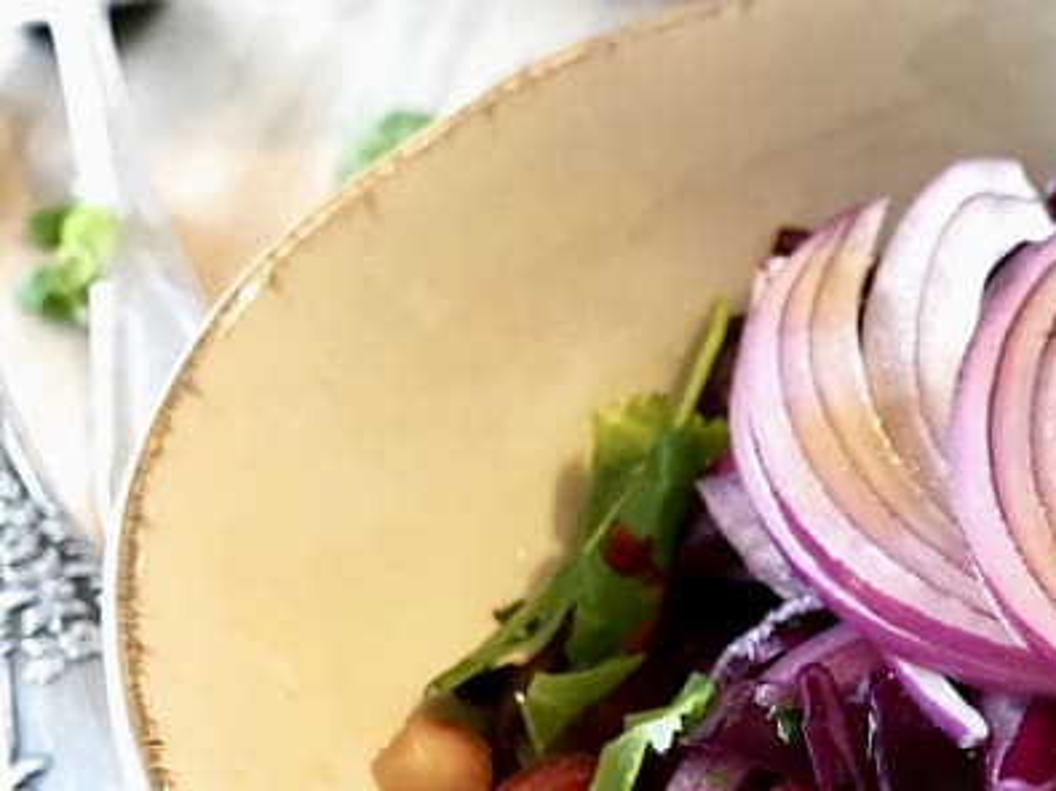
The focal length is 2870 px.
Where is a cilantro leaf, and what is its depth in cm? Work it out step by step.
Position in the image: (616, 530)
Opposite edges: (439, 696), (728, 316)
Size in pixels = √((728 − 439)² + (696 − 316)²) = 477 px
Actual size ≈ 3.8 cm
Depth = focal length × actual size ÷ size in pixels = 2870 × 3.8 ÷ 477 = 22.9 cm
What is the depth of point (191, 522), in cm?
20.8
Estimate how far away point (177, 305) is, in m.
0.271
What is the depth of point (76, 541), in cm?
25.0
